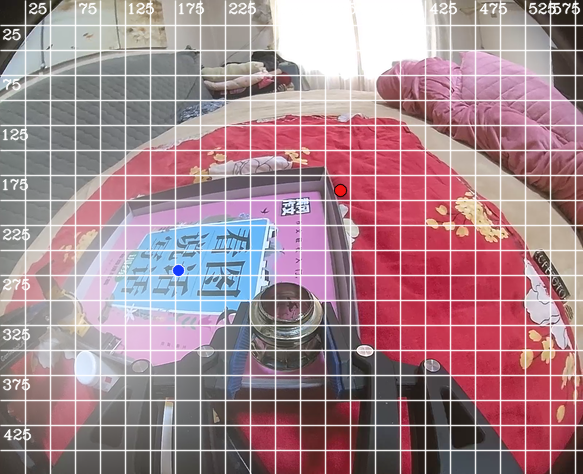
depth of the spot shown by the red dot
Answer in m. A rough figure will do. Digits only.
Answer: 0.27
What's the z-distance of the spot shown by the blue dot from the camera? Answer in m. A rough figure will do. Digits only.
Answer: 0.20
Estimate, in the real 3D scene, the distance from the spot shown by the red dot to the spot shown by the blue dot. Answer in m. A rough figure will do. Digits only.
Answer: 0.21
